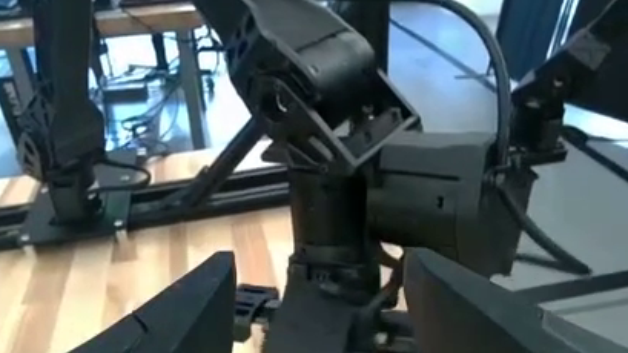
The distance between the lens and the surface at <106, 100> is 281.5 cm.
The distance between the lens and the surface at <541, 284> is 171.8 cm.
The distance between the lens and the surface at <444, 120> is 288.7 cm.
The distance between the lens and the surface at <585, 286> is 170.9 cm.
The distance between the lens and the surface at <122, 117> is 263.7 cm.
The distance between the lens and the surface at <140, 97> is 285.7 cm.
